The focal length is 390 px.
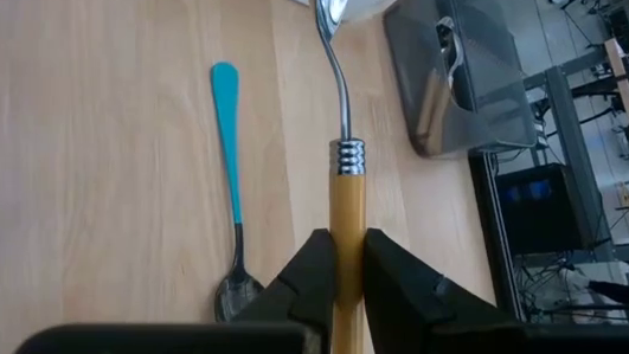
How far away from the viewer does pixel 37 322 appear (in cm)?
16.1

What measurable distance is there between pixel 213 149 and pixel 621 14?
16.323 feet

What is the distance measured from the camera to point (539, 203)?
2.234 meters

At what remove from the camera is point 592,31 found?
3.965m

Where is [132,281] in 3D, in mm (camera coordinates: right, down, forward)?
(-92, 53, 191)

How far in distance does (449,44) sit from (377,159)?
204 mm

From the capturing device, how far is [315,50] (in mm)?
336

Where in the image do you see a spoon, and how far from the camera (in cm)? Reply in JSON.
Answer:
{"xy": [344, 188], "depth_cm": 9.7}

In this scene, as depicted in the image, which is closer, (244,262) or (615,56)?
(244,262)

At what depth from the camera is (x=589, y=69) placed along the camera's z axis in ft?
8.063

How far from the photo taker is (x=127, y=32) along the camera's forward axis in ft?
0.725

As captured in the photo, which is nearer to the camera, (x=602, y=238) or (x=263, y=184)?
(x=263, y=184)

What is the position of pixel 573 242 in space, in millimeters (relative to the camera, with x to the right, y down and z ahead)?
(1414, 356, 2091)

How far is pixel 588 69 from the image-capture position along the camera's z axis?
96.76 inches

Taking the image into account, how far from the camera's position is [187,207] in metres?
0.221

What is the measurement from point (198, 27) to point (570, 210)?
240.0 centimetres

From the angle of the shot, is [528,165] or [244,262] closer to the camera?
[244,262]

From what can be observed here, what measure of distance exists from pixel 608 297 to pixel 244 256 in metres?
3.191
